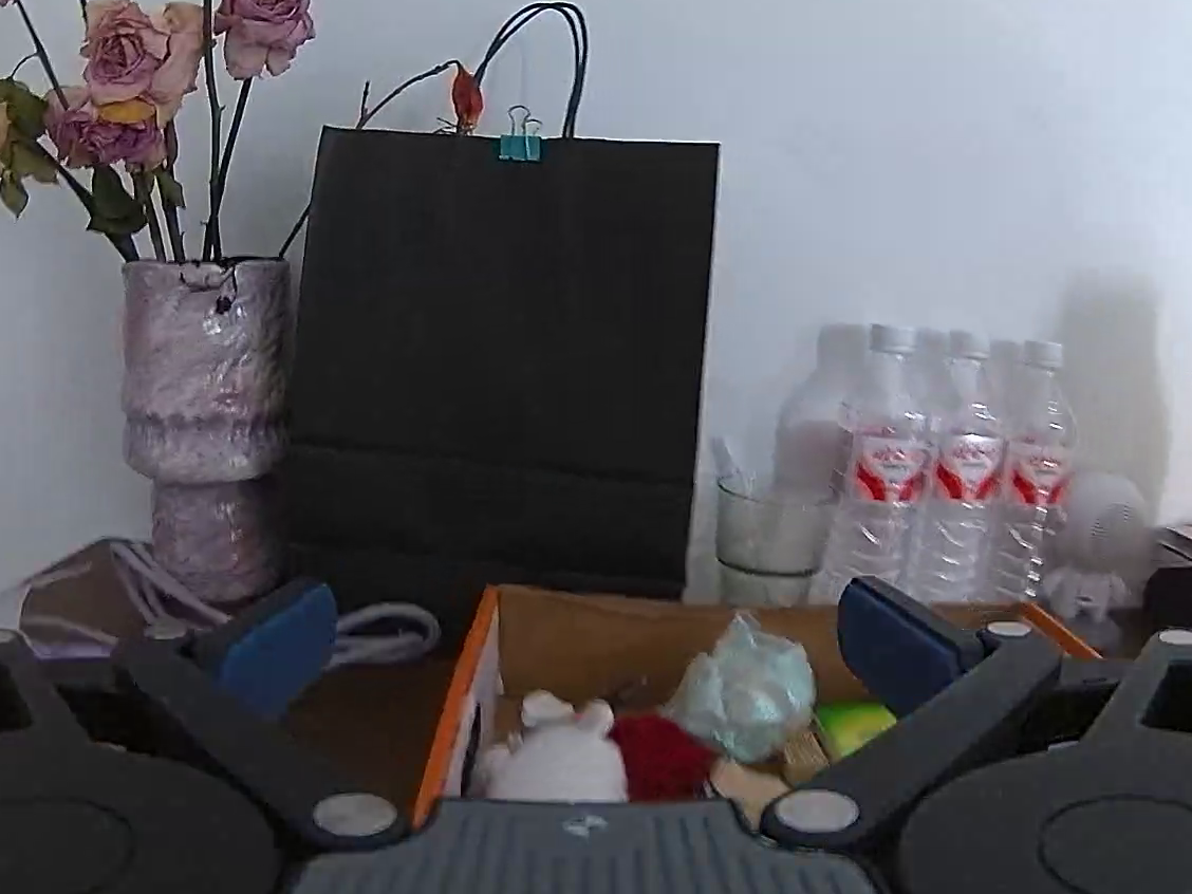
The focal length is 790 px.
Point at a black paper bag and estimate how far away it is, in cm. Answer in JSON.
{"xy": [503, 359], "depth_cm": 45.6}
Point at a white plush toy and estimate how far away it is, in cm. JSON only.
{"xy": [561, 750], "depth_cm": 29.1}
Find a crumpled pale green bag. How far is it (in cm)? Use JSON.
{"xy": [746, 687], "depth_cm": 35.9}
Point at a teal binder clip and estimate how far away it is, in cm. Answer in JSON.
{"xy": [521, 148], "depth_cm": 45.2}
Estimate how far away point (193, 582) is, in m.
0.492
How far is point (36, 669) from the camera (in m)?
0.076
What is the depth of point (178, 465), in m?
0.466
